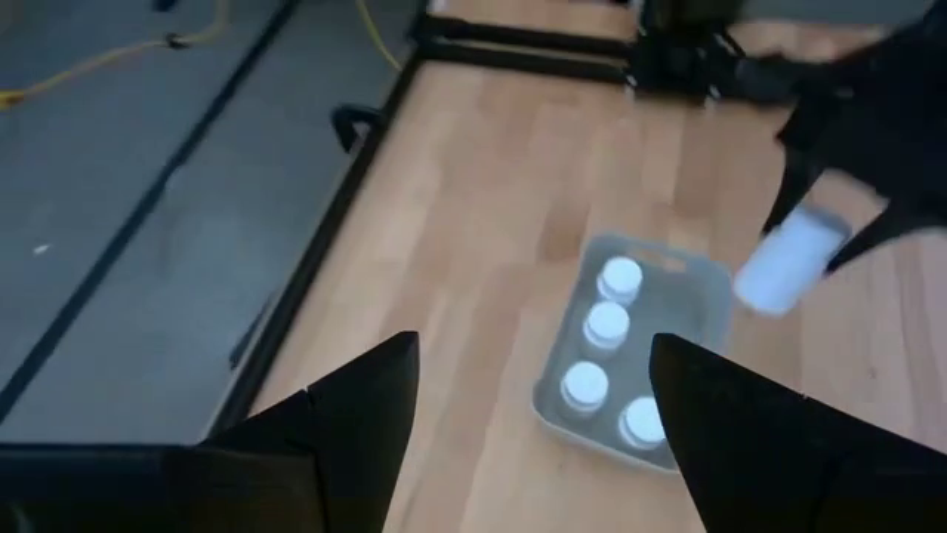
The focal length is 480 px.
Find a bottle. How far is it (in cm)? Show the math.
Location: (583, 385)
Opposite edges: (584, 361), (584, 418)
Size in the image = 418 - 361 = 57 px
True size ≈ 5.1 cm
Depth = focal length * true size / size in the image = 480 * 5.1 / 57 = 42.9 cm
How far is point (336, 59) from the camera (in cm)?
216.2
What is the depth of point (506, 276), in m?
0.552
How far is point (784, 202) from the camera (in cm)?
31.0
